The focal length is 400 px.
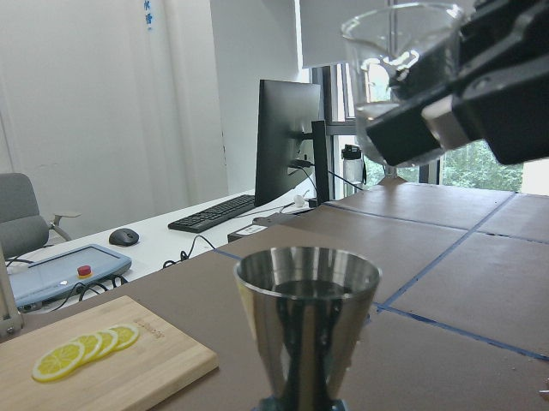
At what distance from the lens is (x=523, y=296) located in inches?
23.11

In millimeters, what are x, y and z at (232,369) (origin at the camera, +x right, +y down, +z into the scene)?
(-50, 190, 469)

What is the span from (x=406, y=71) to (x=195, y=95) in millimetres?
2437

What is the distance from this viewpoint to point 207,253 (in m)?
0.83

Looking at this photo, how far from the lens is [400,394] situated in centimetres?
41.3

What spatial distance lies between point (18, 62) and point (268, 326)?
2.60m

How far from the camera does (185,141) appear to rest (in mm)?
2611

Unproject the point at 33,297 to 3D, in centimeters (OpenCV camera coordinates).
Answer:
(-51.8, 19.3, 85.4)

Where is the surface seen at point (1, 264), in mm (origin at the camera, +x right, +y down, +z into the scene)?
(-374, 77, 543)

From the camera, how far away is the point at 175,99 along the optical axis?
2.58 m

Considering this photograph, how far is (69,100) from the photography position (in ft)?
7.86

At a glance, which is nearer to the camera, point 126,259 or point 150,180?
point 126,259

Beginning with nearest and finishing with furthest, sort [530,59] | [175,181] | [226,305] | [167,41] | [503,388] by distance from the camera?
[530,59]
[503,388]
[226,305]
[167,41]
[175,181]

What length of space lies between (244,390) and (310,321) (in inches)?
13.68

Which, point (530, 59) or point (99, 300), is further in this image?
point (99, 300)

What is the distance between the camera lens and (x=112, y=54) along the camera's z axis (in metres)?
2.55

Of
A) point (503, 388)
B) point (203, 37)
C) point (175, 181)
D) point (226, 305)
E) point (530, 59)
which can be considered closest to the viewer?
point (530, 59)

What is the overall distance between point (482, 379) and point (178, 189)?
8.257 feet

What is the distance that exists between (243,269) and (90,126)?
2.67m

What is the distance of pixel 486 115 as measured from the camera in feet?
0.48

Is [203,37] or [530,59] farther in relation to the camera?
[203,37]

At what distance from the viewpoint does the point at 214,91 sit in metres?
2.37

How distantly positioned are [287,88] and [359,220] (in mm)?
400
